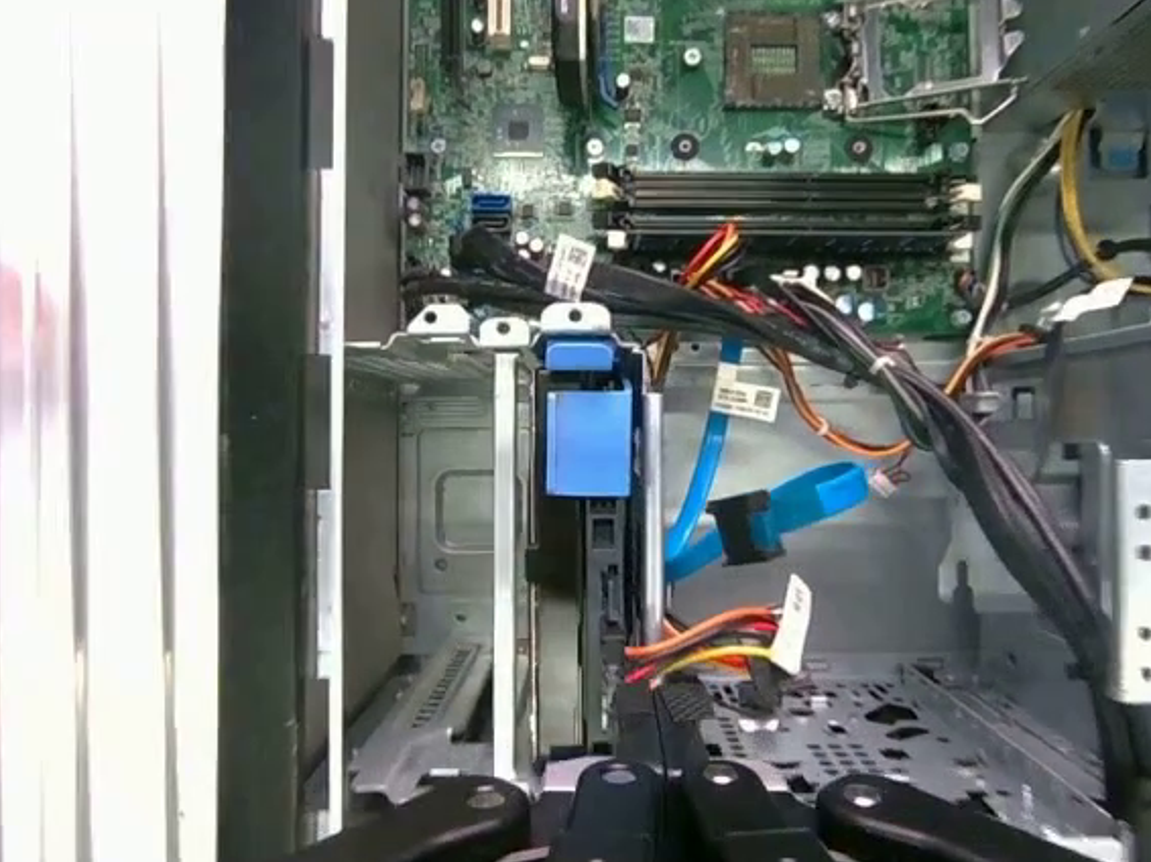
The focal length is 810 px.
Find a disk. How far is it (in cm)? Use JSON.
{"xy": [607, 594], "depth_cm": 20.9}
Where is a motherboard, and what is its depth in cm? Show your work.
Position in the image: (771, 37)
Opposite edges: (408, 115), (973, 126)
Apparent size = √((973 − 408)² + (126 − 115)²) = 565 px
Real size ≈ 24.4 cm
Depth = focal length × real size ÷ apparent size = 810 × 24.4 ÷ 565 = 35.0 cm
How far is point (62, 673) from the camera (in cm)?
35.9
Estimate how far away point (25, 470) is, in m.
0.360
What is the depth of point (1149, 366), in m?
0.237
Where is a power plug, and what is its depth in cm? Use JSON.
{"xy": [763, 682], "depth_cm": 22.1}
